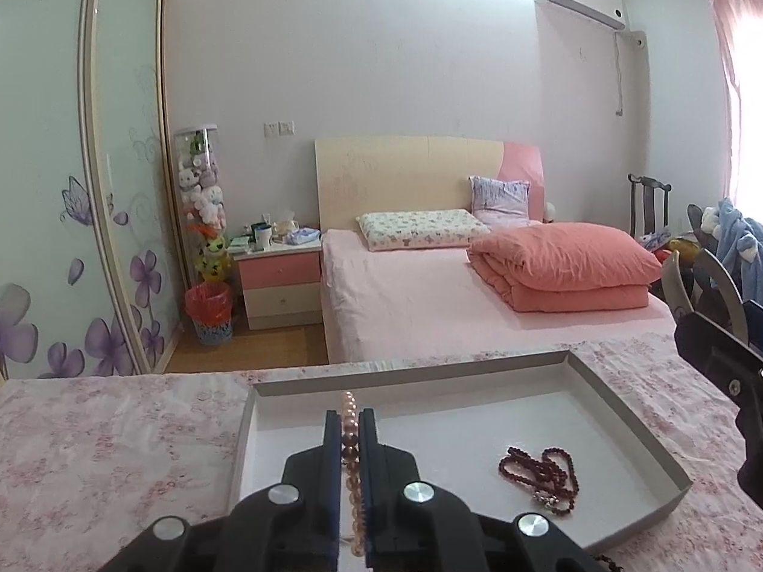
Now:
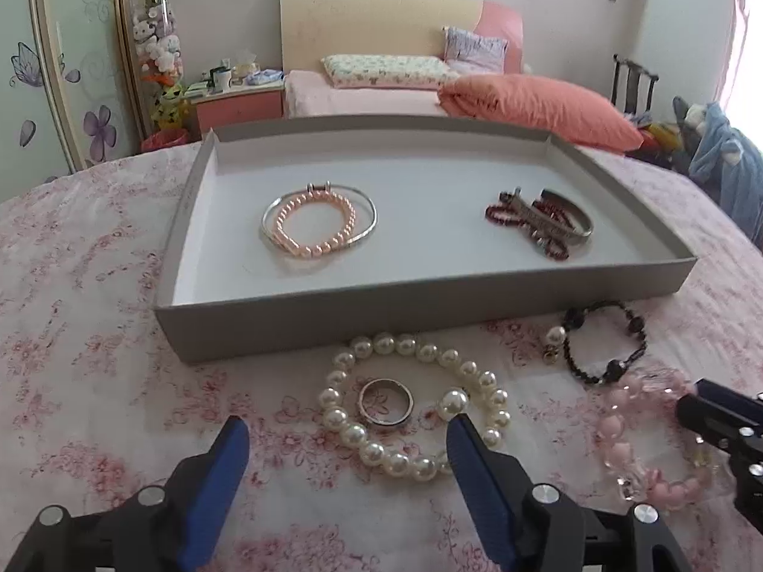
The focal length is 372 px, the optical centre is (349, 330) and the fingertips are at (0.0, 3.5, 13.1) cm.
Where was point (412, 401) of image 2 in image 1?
out of view
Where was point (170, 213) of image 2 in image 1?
[219, 470]
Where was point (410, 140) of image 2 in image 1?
[434, 394]
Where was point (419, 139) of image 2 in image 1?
[442, 390]
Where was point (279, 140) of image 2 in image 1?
[316, 396]
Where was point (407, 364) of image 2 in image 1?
out of view
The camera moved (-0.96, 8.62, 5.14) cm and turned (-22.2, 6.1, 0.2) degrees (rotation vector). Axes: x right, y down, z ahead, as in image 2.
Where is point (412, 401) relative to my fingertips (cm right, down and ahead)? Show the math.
In image 1: out of view, so can't triangulate
Depth by eye ≈ 14.0 cm
Right of the camera = (x − centre x) × depth / focal length = (412 − 349) × 14.0 / 372 = 2.4 cm
Down from the camera = (y − centre y) × depth / focal length = (401 − 330) × 14.0 / 372 = 2.7 cm
From the fingertips = (right, down, depth) − fingertips = (2.4, 2.7, 14.0) − (0.0, 3.5, 13.1) = (2.4, -0.8, 0.9) cm
Between the fingers? maybe
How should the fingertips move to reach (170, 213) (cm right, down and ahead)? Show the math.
In image 1: (219, 470)
Lens distortion: too large to triangulate
Depth by eye ≈ 22.9 cm
Right of the camera ≈ -12.5 cm
Down from the camera ≈ -8.2 cm
From the fingertips = (right, down, depth) − fingertips = (-12.5, -8.2, 22.9) − (0.0, 3.5, 13.1) = (-12.5, -11.7, 9.8) cm
Between the fingers? no
